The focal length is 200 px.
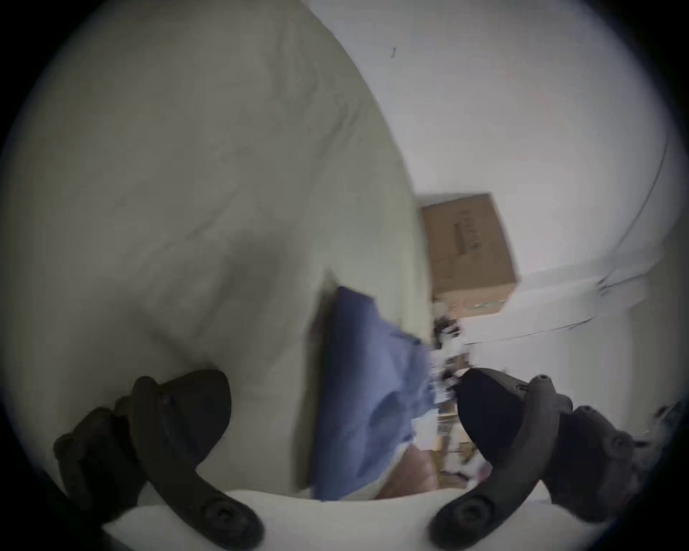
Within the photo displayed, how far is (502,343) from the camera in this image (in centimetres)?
289.5

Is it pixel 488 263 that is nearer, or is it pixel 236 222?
pixel 236 222

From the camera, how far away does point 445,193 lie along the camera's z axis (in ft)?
3.572

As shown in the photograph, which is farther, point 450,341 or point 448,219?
point 448,219

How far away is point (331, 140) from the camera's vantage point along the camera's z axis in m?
0.194

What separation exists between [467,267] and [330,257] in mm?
998

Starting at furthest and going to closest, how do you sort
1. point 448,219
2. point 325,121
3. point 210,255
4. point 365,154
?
1. point 448,219
2. point 365,154
3. point 325,121
4. point 210,255

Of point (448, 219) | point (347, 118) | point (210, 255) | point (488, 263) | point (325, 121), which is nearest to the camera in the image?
point (210, 255)

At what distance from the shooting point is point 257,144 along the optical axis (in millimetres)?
102

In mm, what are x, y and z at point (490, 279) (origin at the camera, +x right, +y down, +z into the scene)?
(716, 13, 845)

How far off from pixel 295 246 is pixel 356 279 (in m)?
0.089

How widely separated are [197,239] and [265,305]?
0.157 ft

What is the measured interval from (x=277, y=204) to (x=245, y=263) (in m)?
0.045

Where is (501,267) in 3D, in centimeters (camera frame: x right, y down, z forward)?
(78.8, -4.4, 83.2)

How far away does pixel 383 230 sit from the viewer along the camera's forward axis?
319 millimetres

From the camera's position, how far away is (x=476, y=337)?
3052 millimetres

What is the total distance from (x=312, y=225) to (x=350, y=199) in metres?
0.089

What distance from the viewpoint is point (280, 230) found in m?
0.117

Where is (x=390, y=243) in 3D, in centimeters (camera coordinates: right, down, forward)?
(7.8, -5.7, 34.1)

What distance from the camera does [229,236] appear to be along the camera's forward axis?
0.279 ft

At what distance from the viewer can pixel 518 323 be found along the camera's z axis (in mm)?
2638

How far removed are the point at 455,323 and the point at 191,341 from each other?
109.8 centimetres

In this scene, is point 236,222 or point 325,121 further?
point 325,121
